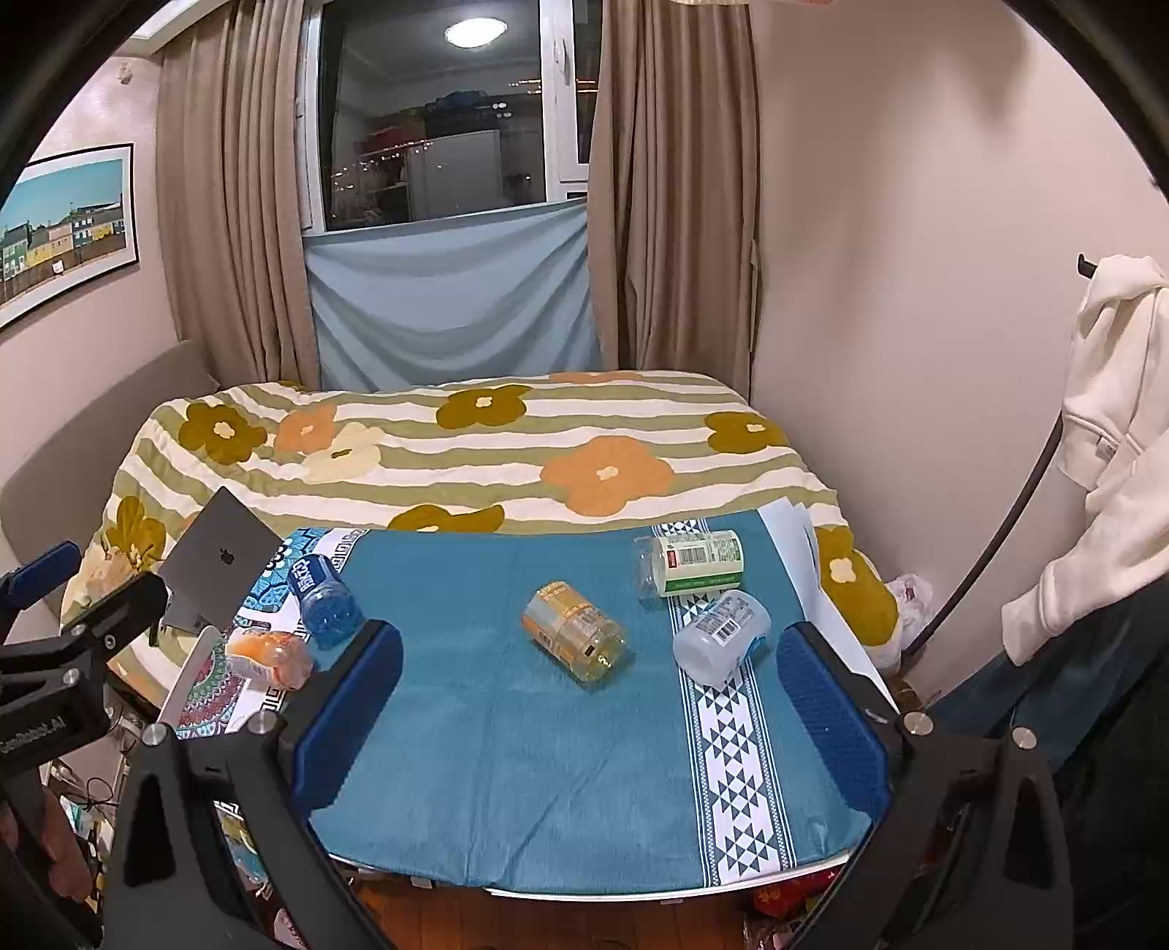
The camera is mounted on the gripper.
**Question:** The orange cup at column 269, row 660 stays put; if you carried the green-labelled cup at column 691, row 561 there, would you move it right or left across the image?
**Answer:** Left.

**Question:** in this photo, which way does the barcode have to slide to end up at the orange cup at column 269, row 660: right or left?
**Answer:** Left.

**Question:** Taking the blue cup at column 327, row 601 as the fixed target, in which direction, right or left, must the barcode travel within the frame?
**Answer:** Left.

**Question:** In the frame, is the blue cup at column 327, row 601 to the right or to the left of the yellow-orange cup at column 576, row 631?
**Answer:** Left.

**Question:** The yellow-orange cup at column 576, row 631 wider than 10 centimetres?
**Answer:** No.

